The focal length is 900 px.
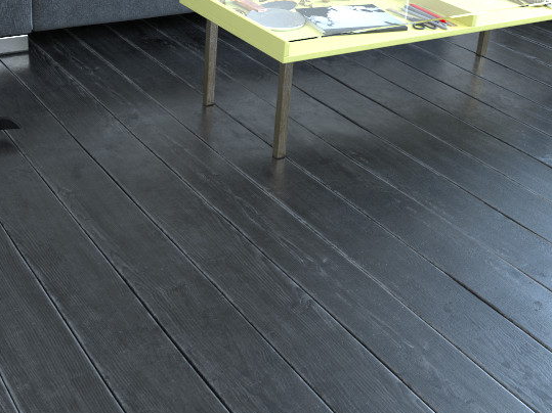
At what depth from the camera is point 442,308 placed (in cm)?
208

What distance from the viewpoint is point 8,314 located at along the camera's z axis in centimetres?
192

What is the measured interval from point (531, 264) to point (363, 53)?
4.85ft

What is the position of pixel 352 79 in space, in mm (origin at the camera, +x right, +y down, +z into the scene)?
(279, -463, 3270)

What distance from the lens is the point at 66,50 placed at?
3320mm

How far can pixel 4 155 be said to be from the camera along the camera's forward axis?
8.34 feet

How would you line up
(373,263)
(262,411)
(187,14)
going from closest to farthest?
(262,411)
(373,263)
(187,14)

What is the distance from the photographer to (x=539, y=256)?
231 cm

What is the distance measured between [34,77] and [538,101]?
1.77 m

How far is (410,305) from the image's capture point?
2.08 metres

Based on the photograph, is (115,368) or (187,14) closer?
(115,368)

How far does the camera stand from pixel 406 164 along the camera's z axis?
8.86 ft

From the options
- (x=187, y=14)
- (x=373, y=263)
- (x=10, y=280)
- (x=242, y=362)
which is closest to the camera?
(x=242, y=362)

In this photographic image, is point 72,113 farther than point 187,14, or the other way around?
point 187,14

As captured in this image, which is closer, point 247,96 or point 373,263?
point 373,263

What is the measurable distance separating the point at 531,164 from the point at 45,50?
1.77m

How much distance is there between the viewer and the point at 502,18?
112 inches

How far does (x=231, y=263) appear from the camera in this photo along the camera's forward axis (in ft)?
7.10

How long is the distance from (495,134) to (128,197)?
1.24 m

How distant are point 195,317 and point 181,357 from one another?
13cm

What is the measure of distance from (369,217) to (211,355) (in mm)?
716

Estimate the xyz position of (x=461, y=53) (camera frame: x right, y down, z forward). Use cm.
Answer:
(74, -61, 361)

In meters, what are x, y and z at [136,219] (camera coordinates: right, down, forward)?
(-0.36, 0.03, 2.30)
